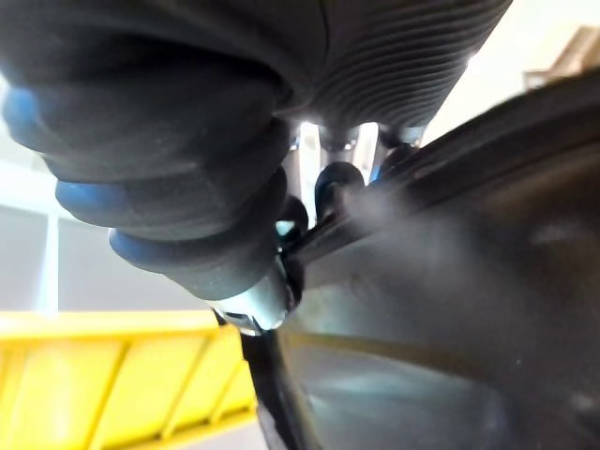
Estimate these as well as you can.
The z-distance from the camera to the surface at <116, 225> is 6.8 cm.
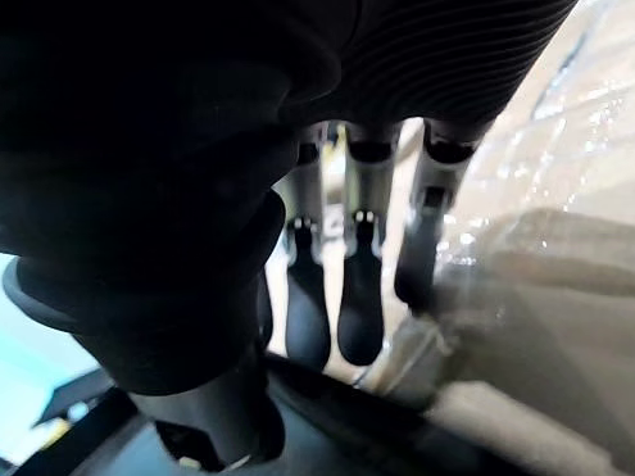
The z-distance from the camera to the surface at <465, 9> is 6.7 cm.
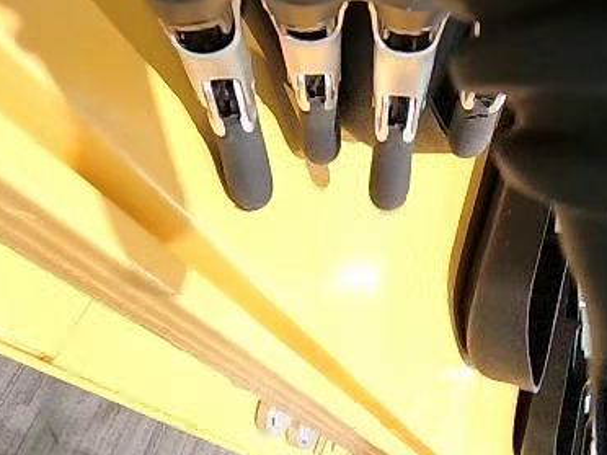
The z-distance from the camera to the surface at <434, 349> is 25.2 cm.
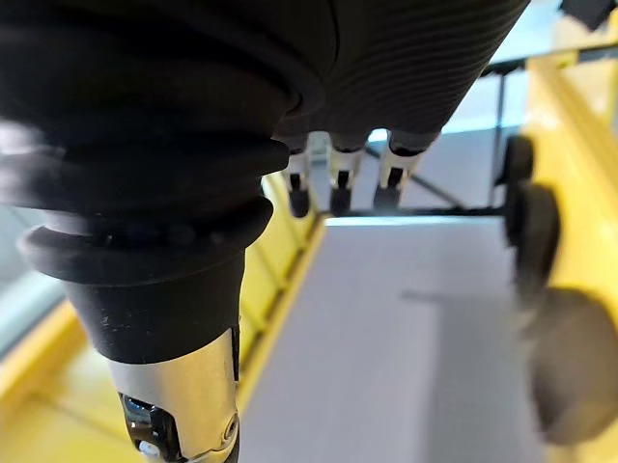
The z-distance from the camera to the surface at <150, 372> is 6.8 cm.
